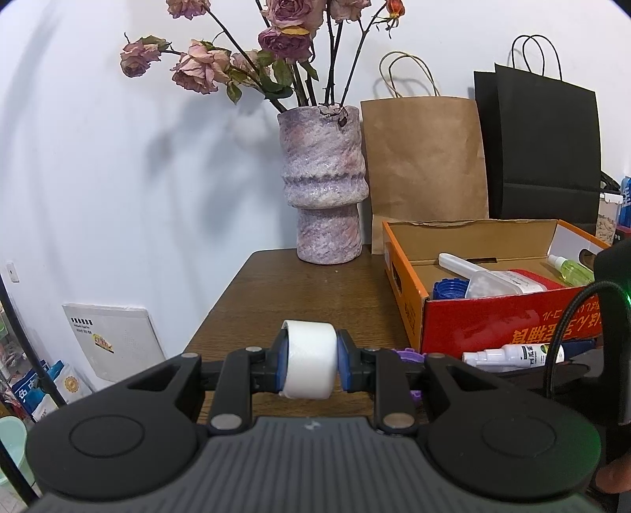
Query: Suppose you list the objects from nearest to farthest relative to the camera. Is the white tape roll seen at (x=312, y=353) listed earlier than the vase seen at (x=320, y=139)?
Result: yes
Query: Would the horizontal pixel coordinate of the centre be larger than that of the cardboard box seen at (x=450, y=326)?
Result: no
